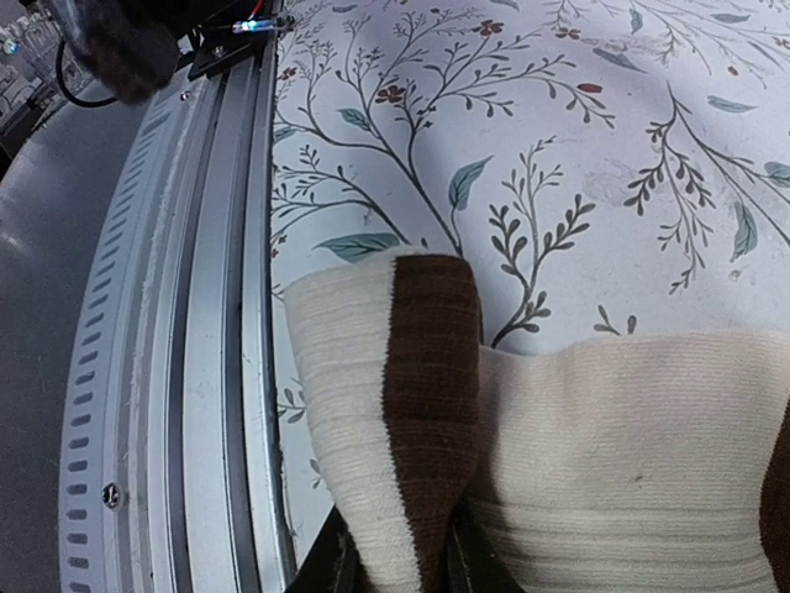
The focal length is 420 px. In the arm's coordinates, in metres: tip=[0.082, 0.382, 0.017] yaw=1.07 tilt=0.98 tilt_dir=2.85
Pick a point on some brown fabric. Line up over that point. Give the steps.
Brown fabric: pixel (432, 382)
Spot straight below the gripper: (402, 509)
Gap right in the picture ≈ 0.013 m
Gap up in the picture ≈ 0.026 m
Picture right, in the arm's axes = (cos(yaw), sin(yaw)) = (cos(1.07), sin(1.07)) = (0.480, 0.877)
Picture up, in the arm's axes = (-sin(yaw), cos(yaw)) = (-0.877, 0.480)
Move = gap right × picture right + gap up × picture up = 0.013 × (0.480, 0.877) + 0.026 × (-0.877, 0.480) = (-0.017, 0.024) m
New position = tip + move = (0.082, 0.382) + (-0.017, 0.024) = (0.065, 0.406) m
Length of the move = √((-0.017)² + 0.024²) = 0.029 m
Already lined up (within 0.02 m)? 0.029 ≥ 0.02, so no
